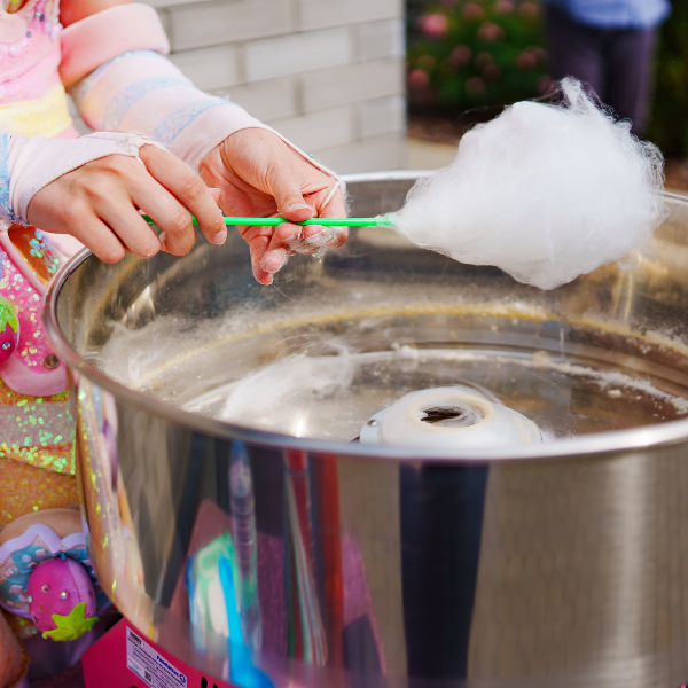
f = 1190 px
Camera-to-pink toy at <61, 599> range, in centimeters? Round it. Just the number.
97
The white cotton candy at <541, 193>: more than 40 centimeters from the lens or not?
Yes.
I want to know how far the spot at pixel <296, 288> is from the green plastic stick at <304, 223>. Use centimeters. Round it. Just the number.
18
